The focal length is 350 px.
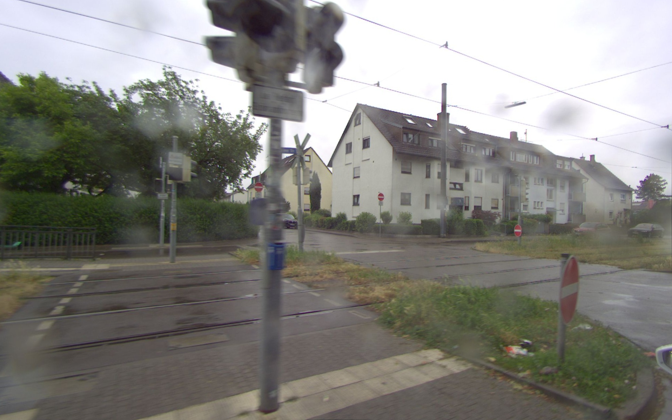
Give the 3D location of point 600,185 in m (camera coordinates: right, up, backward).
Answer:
(38.30, 3.35, -49.61)

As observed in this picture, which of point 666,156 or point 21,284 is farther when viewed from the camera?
point 666,156

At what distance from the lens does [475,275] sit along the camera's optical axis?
8.77 m

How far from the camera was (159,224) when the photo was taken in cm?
1544

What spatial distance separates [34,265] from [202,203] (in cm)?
901

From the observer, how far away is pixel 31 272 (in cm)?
773

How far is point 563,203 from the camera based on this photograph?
44.7 meters

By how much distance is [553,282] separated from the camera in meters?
3.08

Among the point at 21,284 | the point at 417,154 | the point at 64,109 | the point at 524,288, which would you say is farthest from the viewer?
the point at 417,154

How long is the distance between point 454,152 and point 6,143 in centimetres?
3214

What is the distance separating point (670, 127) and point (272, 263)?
537 inches

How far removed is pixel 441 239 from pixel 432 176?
9.59 m

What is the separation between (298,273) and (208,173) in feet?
48.2

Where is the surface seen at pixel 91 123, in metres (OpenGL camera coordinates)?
(-11.44, 3.86, -16.26)

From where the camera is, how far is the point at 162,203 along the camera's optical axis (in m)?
15.6

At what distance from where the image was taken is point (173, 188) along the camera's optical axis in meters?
15.6

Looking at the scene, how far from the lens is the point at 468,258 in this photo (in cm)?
1249

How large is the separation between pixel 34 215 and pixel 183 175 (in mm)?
8609

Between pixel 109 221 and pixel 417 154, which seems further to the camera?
pixel 417 154

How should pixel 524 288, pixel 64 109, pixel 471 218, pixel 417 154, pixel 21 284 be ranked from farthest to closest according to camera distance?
pixel 417 154 > pixel 471 218 > pixel 524 288 > pixel 64 109 > pixel 21 284

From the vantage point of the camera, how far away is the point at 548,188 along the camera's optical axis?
43.9 metres

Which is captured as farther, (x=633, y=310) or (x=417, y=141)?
(x=417, y=141)

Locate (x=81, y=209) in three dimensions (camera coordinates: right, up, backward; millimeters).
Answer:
(-10935, 31, -14951)
